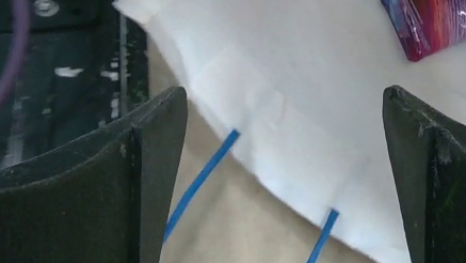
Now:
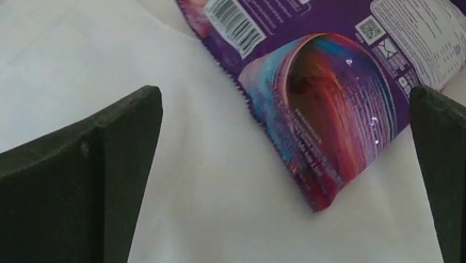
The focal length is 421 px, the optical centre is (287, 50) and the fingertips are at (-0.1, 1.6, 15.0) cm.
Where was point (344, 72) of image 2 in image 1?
out of view
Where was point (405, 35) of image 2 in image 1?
out of view
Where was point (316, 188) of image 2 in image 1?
[413, 49]
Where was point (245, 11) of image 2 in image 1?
out of view
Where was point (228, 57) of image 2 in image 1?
out of view
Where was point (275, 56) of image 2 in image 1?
out of view
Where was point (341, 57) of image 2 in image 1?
out of view
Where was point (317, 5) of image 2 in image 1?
out of view
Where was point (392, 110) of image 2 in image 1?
out of view
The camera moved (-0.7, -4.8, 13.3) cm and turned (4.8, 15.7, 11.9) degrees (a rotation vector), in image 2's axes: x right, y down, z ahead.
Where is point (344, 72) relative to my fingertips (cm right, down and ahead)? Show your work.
Same point in image 1: out of view, so can't triangulate
Depth by eye ≈ 20.6 cm
Right of the camera = (x − centre x) × depth / focal length = (344 − 287) × 20.6 / 421 = 2.8 cm
Down from the camera = (y − centre y) × depth / focal length = (72 − 50) × 20.6 / 421 = 1.1 cm
From the fingertips = (right, down, depth) − fingertips = (2.8, 1.1, 20.6) − (-0.1, 1.6, 15.0) = (2.9, -0.5, 5.6) cm
Between the fingers? no
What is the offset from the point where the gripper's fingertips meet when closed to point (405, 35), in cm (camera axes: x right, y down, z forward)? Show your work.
Same point in image 1: out of view, so can't triangulate
Depth by eye ≈ 22.0 cm
Right of the camera = (x − centre x) × depth / focal length = (405 − 287) × 22.0 / 421 = 6.2 cm
Down from the camera = (y − centre y) × depth / focal length = (35 − 50) × 22.0 / 421 = -0.8 cm
From the fingertips = (right, down, depth) − fingertips = (6.2, -0.8, 22.0) − (-0.1, 1.6, 15.0) = (6.3, -2.4, 7.0) cm
Between the fingers? no
